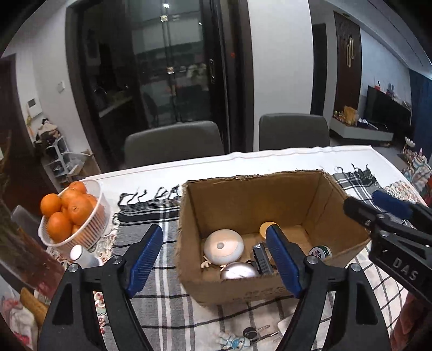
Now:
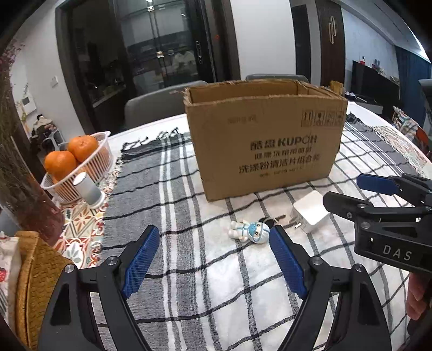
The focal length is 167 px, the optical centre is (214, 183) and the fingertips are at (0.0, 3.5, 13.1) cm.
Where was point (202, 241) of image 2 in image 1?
[193, 340]
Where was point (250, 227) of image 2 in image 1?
[234, 342]
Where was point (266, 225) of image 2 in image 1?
[248, 340]
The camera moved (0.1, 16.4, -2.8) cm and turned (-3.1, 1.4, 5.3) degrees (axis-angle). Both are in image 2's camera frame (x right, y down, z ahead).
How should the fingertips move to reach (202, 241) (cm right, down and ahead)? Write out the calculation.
Match in image 1: (193, 340)
Lens distortion: too large to triangulate
Depth ≈ 21.5 cm
Right of the camera ≈ -1.5 cm
Down from the camera ≈ 7.8 cm
Offset = (right, down, depth) - fingertips = (-1.5, 7.8, 21.5) - (0.0, 3.5, 13.1) = (-1.5, 4.3, 8.4) cm
Would closing now pinch that exact spot? no
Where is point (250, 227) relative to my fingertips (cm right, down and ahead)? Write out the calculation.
Match in image 1: (234, 342)
Lens distortion: too large to triangulate
Depth ≈ 19.6 cm
Right of the camera ≈ 4.5 cm
Down from the camera ≈ 5.3 cm
Offset = (right, down, depth) - fingertips = (4.5, 5.3, 19.6) - (0.0, 3.5, 13.1) = (4.5, 1.8, 6.5) cm
Would closing now pinch that exact spot? no
